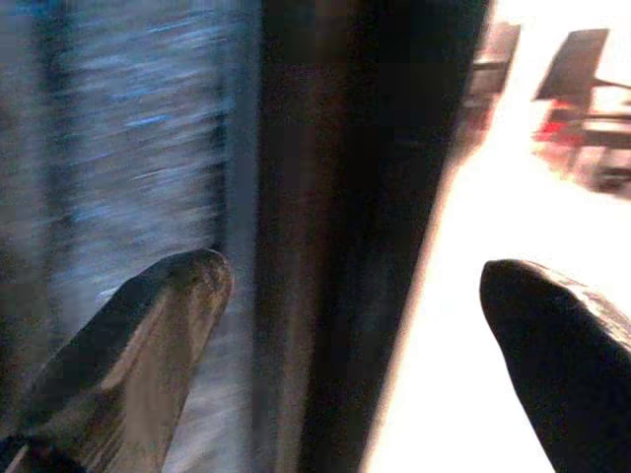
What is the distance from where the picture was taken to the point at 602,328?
0.208 ft

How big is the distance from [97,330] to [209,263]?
3.3 cm

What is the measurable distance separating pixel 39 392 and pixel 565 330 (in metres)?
0.084

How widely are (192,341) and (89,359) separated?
0.086ft

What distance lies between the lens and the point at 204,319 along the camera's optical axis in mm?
90

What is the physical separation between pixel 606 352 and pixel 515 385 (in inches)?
1.04

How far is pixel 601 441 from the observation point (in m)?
0.063

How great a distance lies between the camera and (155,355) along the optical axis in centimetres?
6.5

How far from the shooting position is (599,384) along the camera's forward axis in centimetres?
6.3

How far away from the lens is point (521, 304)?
0.278 ft

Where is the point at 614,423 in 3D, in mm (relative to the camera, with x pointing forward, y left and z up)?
(62, -46, -30)

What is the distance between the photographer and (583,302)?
0.228 ft

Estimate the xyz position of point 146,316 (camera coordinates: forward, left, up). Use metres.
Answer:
(0.064, 0.027, -0.014)

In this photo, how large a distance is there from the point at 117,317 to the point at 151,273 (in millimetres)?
12

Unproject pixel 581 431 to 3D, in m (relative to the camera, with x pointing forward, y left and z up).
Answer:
(0.066, -0.044, -0.033)

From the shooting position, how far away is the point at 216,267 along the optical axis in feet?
0.313

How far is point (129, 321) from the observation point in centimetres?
6.3
